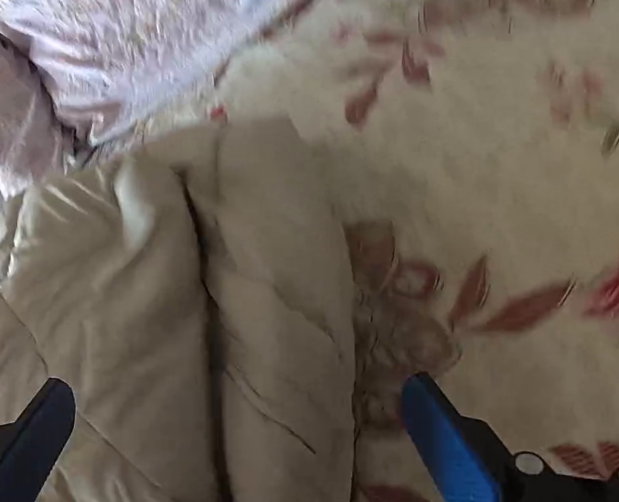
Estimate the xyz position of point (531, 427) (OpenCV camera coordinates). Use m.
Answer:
(0.081, 0.060, 0.120)

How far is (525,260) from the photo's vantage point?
14.7 centimetres

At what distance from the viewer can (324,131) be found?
236 millimetres

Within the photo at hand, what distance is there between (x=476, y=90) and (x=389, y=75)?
58mm

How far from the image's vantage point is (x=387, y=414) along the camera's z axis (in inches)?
5.95

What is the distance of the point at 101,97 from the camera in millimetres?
365

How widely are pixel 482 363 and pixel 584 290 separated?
0.049 metres

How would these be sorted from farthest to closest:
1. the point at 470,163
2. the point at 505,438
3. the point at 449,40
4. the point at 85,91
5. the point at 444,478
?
the point at 85,91 → the point at 449,40 → the point at 470,163 → the point at 505,438 → the point at 444,478

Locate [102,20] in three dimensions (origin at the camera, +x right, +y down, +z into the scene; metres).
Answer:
(-0.186, -0.224, 0.310)

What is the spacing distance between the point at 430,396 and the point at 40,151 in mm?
473

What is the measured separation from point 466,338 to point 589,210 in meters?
0.073

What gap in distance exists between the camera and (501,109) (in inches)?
7.01

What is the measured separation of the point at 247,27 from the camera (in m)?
0.319

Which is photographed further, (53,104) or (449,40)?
(53,104)

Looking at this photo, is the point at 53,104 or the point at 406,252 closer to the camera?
the point at 406,252

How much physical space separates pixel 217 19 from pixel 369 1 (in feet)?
0.453

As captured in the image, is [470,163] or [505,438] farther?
[470,163]

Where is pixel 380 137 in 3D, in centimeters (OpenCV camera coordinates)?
(3.9, -6.0, 21.1)

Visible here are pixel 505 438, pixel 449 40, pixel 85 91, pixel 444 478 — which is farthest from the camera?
pixel 85 91

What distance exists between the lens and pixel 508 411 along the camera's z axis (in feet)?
0.418

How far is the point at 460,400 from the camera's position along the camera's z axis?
13.9 centimetres

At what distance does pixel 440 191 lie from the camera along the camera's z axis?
18.0 centimetres

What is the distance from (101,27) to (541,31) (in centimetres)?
36.5
